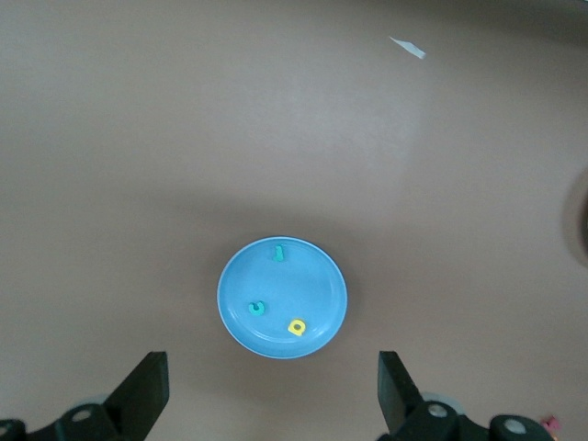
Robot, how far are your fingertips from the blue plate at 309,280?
about 15.6 in
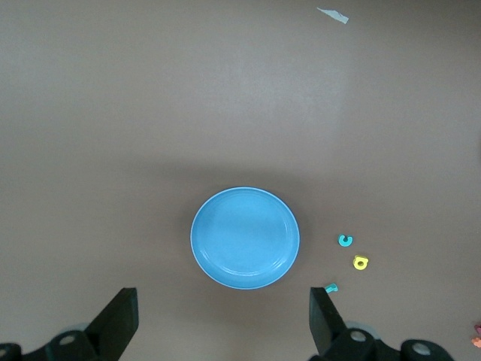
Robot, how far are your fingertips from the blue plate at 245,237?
about 15.3 in
